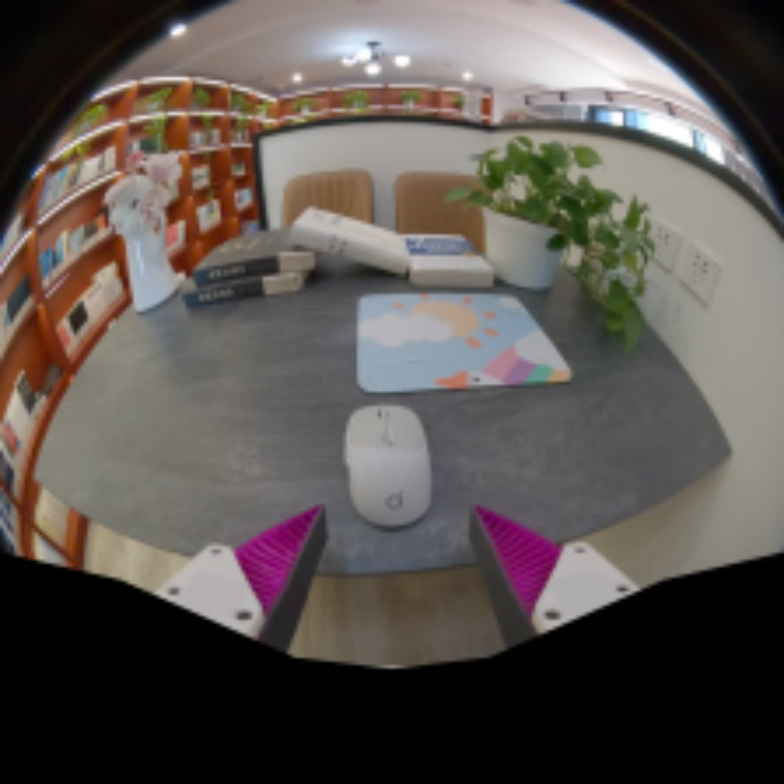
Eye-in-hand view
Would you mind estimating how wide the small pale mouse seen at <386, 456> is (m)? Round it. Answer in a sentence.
To fit around the small pale mouse seen at <386, 456>, the fingers should spread 0.06 m.
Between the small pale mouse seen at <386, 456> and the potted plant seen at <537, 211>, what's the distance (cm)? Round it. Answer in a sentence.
Taking depth into account, the small pale mouse seen at <386, 456> and the potted plant seen at <537, 211> are 37 cm apart.
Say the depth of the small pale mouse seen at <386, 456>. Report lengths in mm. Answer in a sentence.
From the lens, the small pale mouse seen at <386, 456> is about 213 mm away.
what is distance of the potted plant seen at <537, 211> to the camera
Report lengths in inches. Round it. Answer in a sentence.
From the lens, the potted plant seen at <537, 211> is about 13 in away.
